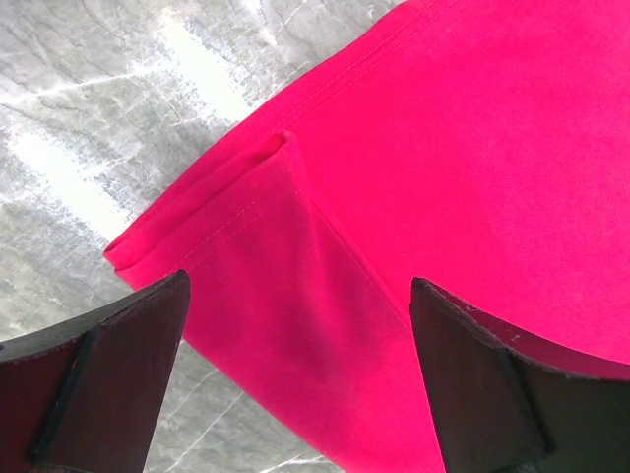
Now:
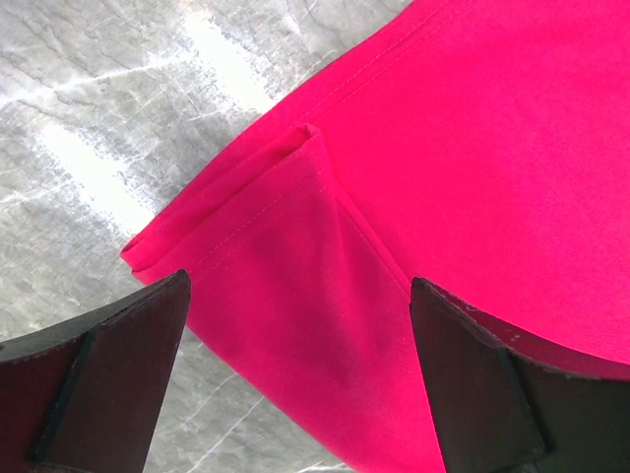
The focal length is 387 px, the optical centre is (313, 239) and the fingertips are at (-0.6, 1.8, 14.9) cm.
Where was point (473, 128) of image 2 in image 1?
[438, 135]
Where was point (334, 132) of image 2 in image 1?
[309, 138]
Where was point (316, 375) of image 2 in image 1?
[293, 370]
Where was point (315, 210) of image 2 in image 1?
[291, 211]
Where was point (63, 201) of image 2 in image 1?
[46, 202]
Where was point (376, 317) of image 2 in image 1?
[350, 313]
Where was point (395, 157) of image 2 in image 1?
[366, 161]
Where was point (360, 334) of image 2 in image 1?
[335, 329]
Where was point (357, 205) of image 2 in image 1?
[331, 206]
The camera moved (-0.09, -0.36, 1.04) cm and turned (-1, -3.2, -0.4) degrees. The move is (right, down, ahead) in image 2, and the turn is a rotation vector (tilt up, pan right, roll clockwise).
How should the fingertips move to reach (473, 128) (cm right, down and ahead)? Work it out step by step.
In image 1: (438, 135)
Lens distortion: small
Corrected for the turn = (438, 135) rotated by (1, 3.2, 0.4) degrees = (464, 127)
Parallax in x = 464 - 473 = -9 px, too small to triangulate
Estimated depth: about 19.3 cm
Right of the camera = (x - centre x) * depth / focal length = (473 - 313) * 19.3 / 387 = 8.0 cm
Down from the camera = (y - centre y) * depth / focal length = (128 - 239) * 19.3 / 387 = -5.5 cm
Offset = (right, down, depth) - fingertips = (8.0, -5.5, 19.3) - (-0.6, 1.8, 14.9) = (8.6, -7.3, 4.4) cm
Would the fingertips close on that exact spot? no
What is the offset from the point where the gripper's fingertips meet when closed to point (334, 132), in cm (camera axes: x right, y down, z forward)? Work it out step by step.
In image 1: (309, 138)
Lens distortion: small
Corrected for the turn = (309, 138) rotated by (1, 3.2, 0.4) degrees = (331, 131)
Parallax in x = 331 - 334 = -3 px, too small to triangulate
Estimated depth: about 17.9 cm
Right of the camera = (x - centre x) * depth / focal length = (334 - 313) * 17.9 / 387 = 1.0 cm
Down from the camera = (y - centre y) * depth / focal length = (132 - 239) * 17.9 / 387 = -4.9 cm
Offset = (right, down, depth) - fingertips = (1.0, -4.9, 17.9) - (-0.6, 1.8, 14.9) = (1.6, -6.7, 3.0) cm
Would the fingertips close on that exact spot? no
